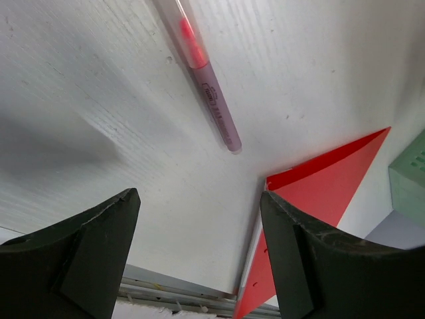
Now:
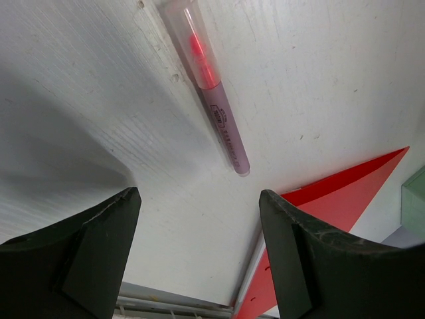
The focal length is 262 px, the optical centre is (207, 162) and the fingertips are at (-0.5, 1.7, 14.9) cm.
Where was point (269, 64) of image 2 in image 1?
[251, 47]
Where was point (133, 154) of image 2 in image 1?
[133, 134]
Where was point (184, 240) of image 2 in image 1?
[185, 221]
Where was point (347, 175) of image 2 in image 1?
[334, 155]
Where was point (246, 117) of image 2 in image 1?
[235, 97]
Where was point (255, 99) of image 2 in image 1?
[241, 79]
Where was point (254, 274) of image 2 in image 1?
[254, 257]
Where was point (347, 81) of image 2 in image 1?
[324, 62]
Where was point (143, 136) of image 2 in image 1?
[142, 116]
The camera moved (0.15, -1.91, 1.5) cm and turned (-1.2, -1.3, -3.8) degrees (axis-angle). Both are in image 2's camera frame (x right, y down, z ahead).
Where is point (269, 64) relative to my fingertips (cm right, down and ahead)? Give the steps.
Same point in image 1: (251, 47)
Lens distortion: small
Without the rotation = (251, 47) rotated by (1.2, 1.3, 3.8) degrees = (265, 43)
Disparity in y = 43 − 64 = -21 px
Pixels from centre = 43 − 162 = -119 px
Depth = (focal length × move down − pixels from centre × move ahead) / disparity = (262 × (-1.91) − (-119) × 1.5) / (-21) = (-500.42 − (-178.5)) / (-21) = -321.92 / (-21) = 15.3 cm
Right of the camera = (x − centre x) × depth / focal length = (269 − 207) × 15.3 / 262 = 3.6 cm
Down from the camera = (y − centre y) × depth / focal length = (64 − 162) × 15.3 / 262 = -5.7 cm
From the fingertips = (right, down, depth) − fingertips = (3.6, -5.7, 15.3) − (-0.5, 1.7, 14.9) = (4.1, -7.4, 0.4) cm
Is that point where the fingertips would close? no
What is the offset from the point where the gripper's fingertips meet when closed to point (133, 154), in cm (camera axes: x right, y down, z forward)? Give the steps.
Same point in image 1: (133, 134)
Lens distortion: small
Without the rotation = (133, 134) rotated by (1.2, 1.3, 3.8) degrees = (141, 124)
Disparity in y = 124 − 154 = -30 px
Pixels from centre = 124 − 162 = -38 px
Depth = (focal length × move down − pixels from centre × move ahead) / disparity = (262 × (-1.91) − (-38) × 1.5) / (-30) = (-500.42 − (-57)) / (-30) = -443.42 / (-30) = 14.8 cm
Right of the camera = (x − centre x) × depth / focal length = (133 − 207) × 14.8 / 262 = -4.2 cm
Down from the camera = (y − centre y) × depth / focal length = (154 − 162) × 14.8 / 262 = -0.5 cm
From the fingertips = (right, down, depth) − fingertips = (-4.2, -0.5, 14.8) − (-0.5, 1.7, 14.9) = (-3.7, -2.2, -0.1) cm
Is that point where the fingertips would close? no
